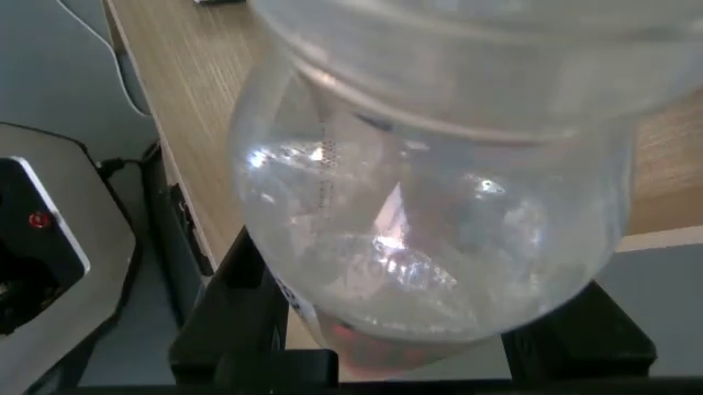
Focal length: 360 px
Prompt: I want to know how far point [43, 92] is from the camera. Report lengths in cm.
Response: 83.4

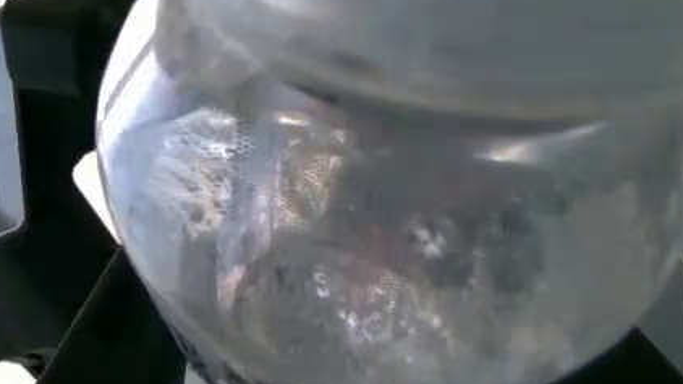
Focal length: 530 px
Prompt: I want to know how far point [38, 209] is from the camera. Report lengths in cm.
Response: 20.8

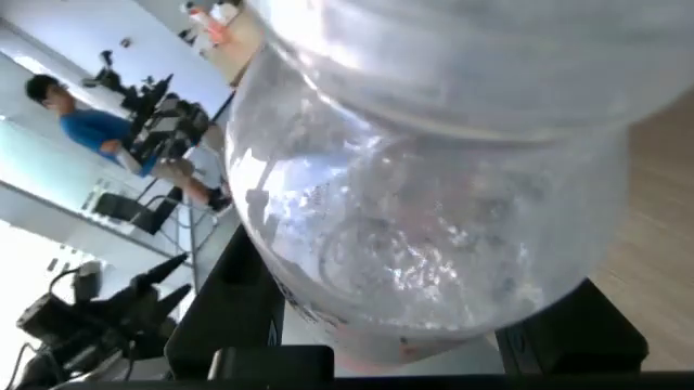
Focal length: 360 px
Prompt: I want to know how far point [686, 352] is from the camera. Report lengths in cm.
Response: 27.4

